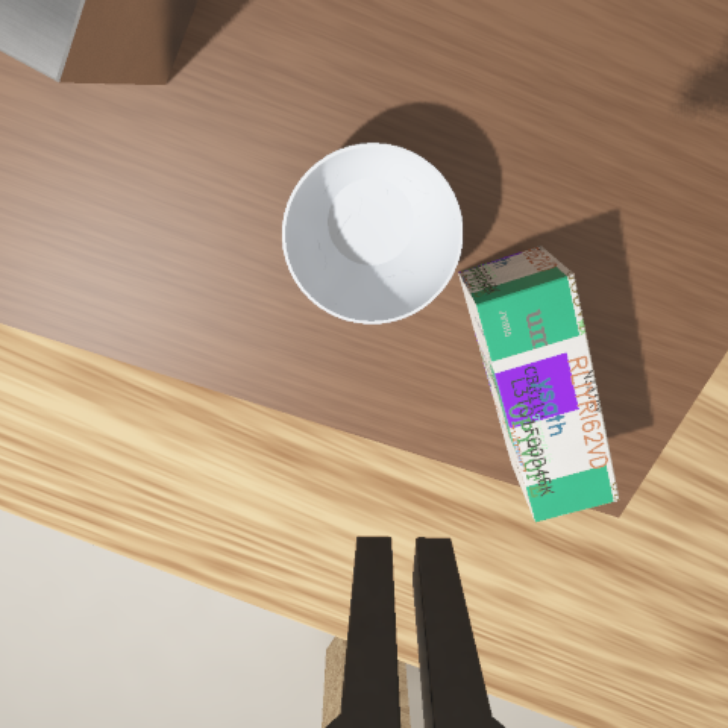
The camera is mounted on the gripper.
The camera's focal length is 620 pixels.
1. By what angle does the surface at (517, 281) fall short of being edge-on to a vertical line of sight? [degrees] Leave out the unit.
0
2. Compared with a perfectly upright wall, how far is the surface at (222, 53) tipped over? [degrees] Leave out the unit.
90
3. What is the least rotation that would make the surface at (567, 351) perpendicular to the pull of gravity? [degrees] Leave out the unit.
0
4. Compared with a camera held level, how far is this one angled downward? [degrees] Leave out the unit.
66
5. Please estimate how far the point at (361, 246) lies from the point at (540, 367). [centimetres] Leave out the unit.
10.9
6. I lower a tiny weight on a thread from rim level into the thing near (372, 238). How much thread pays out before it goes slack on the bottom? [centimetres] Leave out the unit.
3.8
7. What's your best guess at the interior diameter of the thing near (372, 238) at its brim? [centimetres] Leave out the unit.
8.0
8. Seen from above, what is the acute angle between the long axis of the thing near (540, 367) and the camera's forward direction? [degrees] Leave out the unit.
17
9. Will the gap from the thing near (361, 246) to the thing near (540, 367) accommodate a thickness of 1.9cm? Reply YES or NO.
NO
